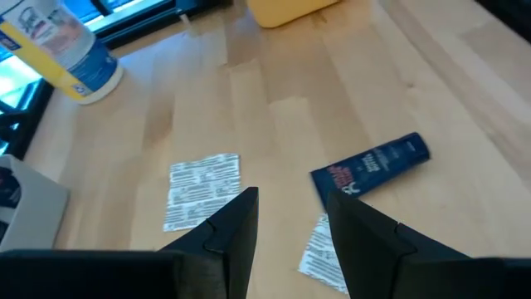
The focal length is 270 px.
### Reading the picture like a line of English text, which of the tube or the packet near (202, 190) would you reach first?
The packet

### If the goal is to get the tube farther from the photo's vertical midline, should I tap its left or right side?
Left

